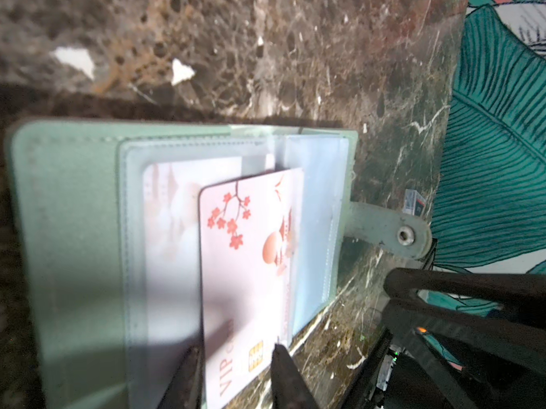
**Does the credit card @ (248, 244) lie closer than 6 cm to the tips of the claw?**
Yes

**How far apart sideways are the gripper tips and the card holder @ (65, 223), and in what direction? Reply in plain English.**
To be in line with the card holder @ (65, 223), the fingertips should slide 36 mm left.

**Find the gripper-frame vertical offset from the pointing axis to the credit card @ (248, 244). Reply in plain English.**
The gripper's vertical error to the credit card @ (248, 244), expressed in its own frame, is 31 mm up.

